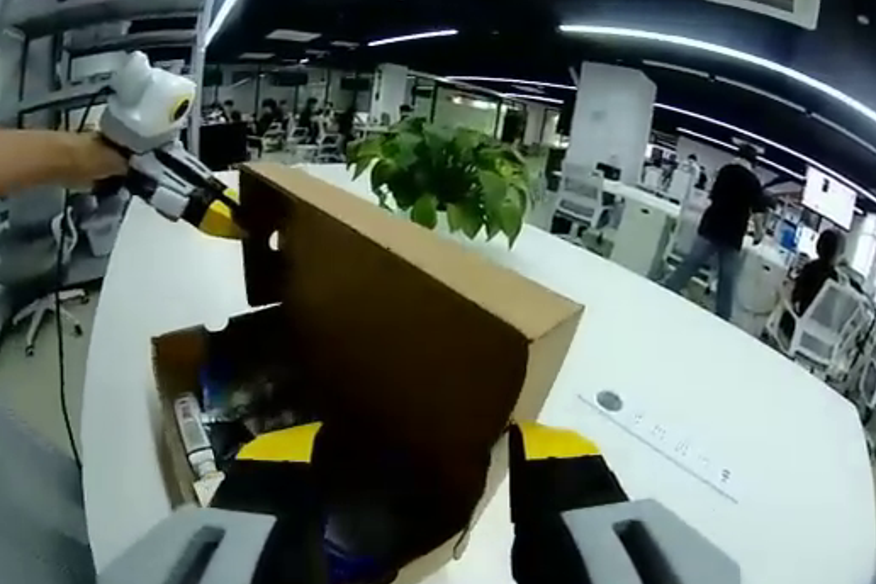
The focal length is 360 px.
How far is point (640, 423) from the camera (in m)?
0.368
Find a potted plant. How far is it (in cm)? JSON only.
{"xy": [457, 179], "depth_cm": 61.2}
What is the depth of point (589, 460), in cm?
7.4
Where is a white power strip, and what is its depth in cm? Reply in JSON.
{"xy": [664, 438], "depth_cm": 34.0}
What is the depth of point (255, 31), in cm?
476.0
